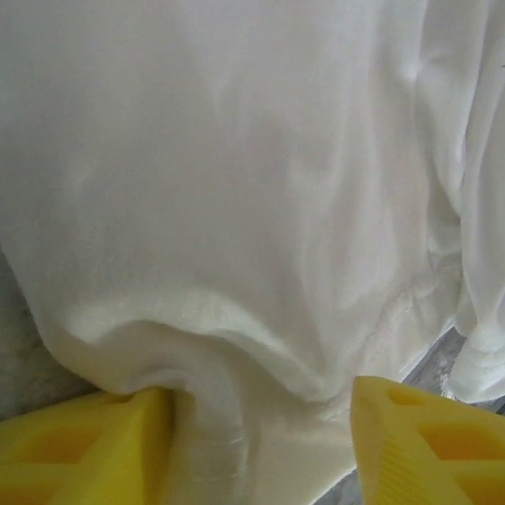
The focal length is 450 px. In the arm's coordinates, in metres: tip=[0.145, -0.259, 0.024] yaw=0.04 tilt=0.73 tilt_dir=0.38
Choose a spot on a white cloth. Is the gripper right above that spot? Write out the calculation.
White cloth: at (254, 173)
Going straight down, the gripper lands at: (254, 397)
Error right in the picture: about 0.003 m
Error up in the picture: about 0.047 m
Picture right, in the arm's axes = (cos(yaw), sin(yaw)) = (cos(0.04), sin(0.04)) = (0.999, 0.040)
Picture up, in the arm's axes = (-sin(yaw), cos(yaw)) = (-0.040, 0.999)
Move = error right * picture right + error up * picture up = 0.003 * (0.999, 0.040) + 0.047 * (-0.040, 0.999) = (0.001, 0.047) m
New position = tip + move = (0.145, -0.259) + (0.001, 0.047) = (0.146, -0.212) m
Length of the move = sqrt(0.001^2 + 0.047^2) = 0.047 m
Lined up (within 0.02 m)? 0.047 >= 0.02, so no
